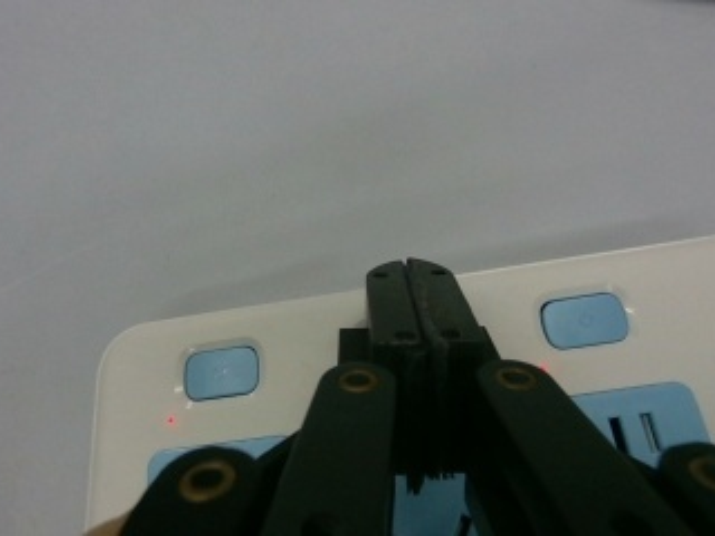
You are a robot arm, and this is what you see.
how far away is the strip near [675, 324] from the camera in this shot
4.1 inches
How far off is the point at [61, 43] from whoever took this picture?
8.2 inches
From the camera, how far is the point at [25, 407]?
5.9 inches
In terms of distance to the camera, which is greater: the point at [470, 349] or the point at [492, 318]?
the point at [492, 318]
